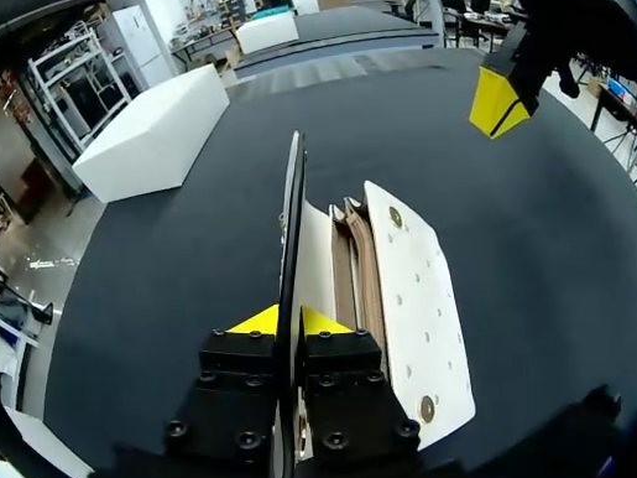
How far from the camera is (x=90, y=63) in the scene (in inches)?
73.14

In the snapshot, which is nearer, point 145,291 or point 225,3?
point 145,291

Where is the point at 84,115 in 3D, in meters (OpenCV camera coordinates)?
(-2.602, -1.340, 1.803)

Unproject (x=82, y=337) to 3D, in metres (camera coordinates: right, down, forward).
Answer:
(-0.403, 0.189, 0.294)

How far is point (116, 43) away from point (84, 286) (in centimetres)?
433.6

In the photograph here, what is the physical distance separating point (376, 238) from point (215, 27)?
537.2 centimetres

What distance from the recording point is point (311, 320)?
0.105 meters

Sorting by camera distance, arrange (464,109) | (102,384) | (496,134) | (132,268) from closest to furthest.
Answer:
1. (496,134)
2. (102,384)
3. (132,268)
4. (464,109)

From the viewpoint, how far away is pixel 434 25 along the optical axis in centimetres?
140.8

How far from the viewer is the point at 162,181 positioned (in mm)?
465

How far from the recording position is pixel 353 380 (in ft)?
0.248

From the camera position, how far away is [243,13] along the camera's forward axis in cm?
321.1

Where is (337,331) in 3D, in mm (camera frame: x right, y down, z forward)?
(8, 36, 97)

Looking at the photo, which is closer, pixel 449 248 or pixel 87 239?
pixel 449 248

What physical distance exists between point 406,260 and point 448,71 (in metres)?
0.724

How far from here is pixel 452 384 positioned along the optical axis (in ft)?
0.492

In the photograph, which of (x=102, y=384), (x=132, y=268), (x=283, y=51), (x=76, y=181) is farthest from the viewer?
(x=76, y=181)

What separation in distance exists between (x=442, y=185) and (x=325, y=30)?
1375 millimetres

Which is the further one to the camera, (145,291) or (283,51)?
(283,51)

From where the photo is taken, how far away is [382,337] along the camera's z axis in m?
0.136

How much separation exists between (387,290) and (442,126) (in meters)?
0.424

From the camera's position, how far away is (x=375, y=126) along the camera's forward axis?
18.45 inches

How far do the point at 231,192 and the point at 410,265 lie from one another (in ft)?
1.134
